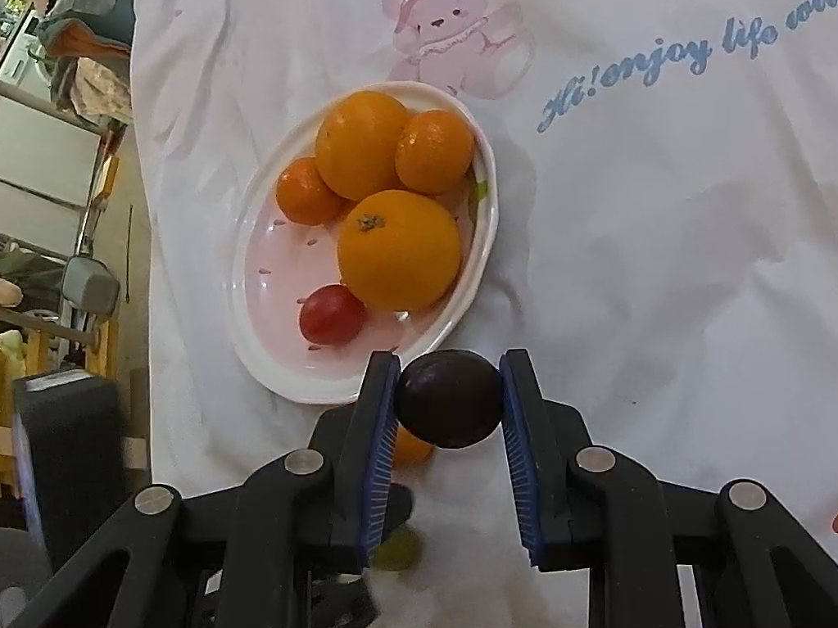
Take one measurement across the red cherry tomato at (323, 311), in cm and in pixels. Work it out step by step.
Actual size ≈ 3.4 cm
Opposite edges: (308, 296), (353, 340)
Size in the image = √((353 - 308)² + (340 - 296)²) = 63 px
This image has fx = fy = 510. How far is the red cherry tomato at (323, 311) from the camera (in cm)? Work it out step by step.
Depth = focal length × actual size / size in the image = 510 × 3.4 / 63 = 27.5 cm
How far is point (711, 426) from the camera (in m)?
0.16
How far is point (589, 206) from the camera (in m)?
0.22
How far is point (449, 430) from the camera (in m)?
0.11
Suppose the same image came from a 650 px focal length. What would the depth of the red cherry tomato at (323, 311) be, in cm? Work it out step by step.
Depth = focal length × actual size / size in the image = 650 × 3.4 / 63 = 35.1 cm
